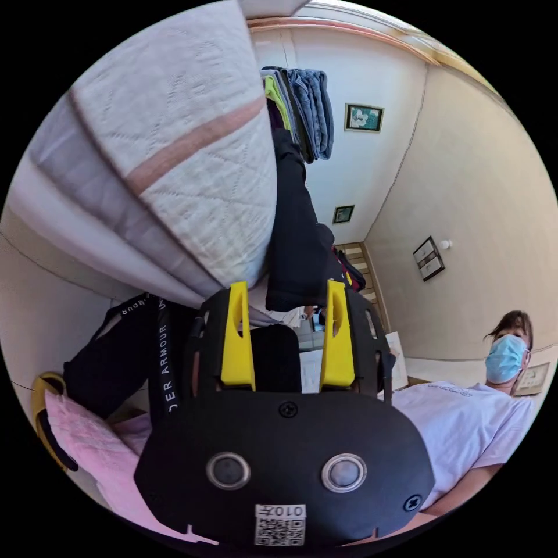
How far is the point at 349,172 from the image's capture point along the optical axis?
2.757 meters

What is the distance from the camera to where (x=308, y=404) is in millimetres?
47

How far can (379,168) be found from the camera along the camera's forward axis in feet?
8.354

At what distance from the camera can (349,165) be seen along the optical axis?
2603 millimetres

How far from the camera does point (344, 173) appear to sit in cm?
279.1

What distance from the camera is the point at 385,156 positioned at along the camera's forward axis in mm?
2240

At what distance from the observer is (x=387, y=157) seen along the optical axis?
2245 millimetres

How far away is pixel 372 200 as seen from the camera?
336.1cm
